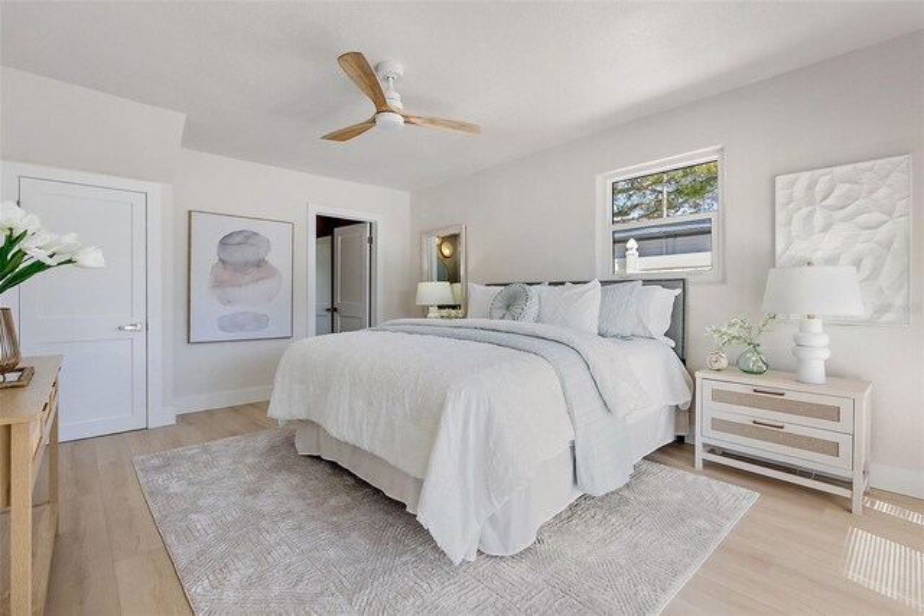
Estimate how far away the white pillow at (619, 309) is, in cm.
302.7
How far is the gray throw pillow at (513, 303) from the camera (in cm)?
327.5
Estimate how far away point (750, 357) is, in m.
2.520
